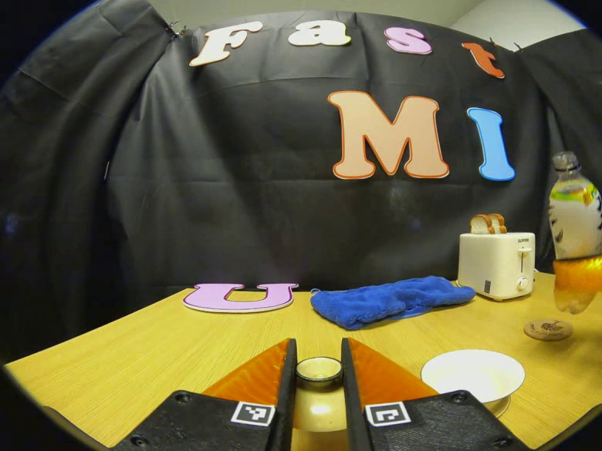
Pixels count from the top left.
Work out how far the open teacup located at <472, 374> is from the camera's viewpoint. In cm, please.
15.6 cm.
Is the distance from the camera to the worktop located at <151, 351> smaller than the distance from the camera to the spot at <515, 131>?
Yes.
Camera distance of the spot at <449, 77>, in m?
0.608 m.
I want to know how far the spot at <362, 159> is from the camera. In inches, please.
25.3 in.
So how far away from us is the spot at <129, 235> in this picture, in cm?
62.7 cm.
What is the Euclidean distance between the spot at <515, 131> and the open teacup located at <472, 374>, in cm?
91.7 cm.
